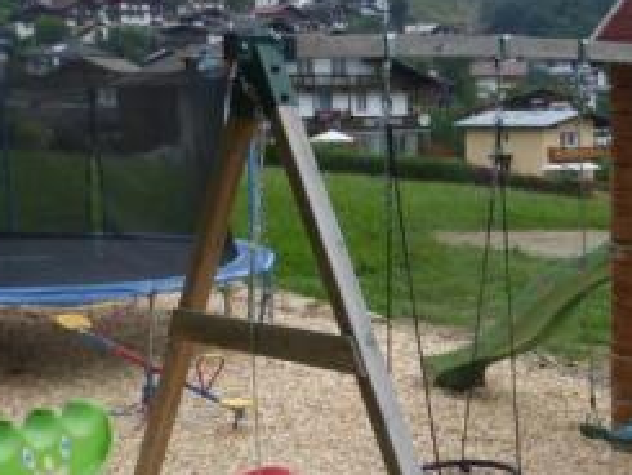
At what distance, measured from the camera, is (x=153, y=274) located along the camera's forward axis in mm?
9559

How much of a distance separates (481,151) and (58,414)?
95.3ft

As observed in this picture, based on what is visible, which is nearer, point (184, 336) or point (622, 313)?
point (184, 336)

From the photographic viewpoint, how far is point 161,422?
5.21 metres

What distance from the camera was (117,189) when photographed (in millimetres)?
11105

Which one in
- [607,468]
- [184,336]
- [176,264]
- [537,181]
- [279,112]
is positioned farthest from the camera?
[537,181]

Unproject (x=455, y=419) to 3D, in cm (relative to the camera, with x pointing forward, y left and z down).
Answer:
(754, -81, 106)

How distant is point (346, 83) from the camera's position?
4851 millimetres

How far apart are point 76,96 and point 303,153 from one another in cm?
725

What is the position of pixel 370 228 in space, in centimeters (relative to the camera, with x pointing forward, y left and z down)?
(1662, -69, -11)

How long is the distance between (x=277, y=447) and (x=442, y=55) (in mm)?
2913

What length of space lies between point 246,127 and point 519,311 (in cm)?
377

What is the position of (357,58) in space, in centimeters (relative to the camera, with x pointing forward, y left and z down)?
(434, -14, -59)

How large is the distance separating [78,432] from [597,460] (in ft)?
8.47

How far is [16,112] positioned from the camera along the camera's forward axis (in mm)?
11176

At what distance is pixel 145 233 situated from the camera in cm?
1112

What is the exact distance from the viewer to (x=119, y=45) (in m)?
70.3

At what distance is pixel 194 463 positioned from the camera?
6642 mm

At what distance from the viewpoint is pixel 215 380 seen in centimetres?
850

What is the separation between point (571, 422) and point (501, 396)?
81 cm

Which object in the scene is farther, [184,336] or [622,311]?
[622,311]

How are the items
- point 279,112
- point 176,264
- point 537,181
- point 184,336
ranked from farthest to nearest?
point 537,181 → point 176,264 → point 184,336 → point 279,112
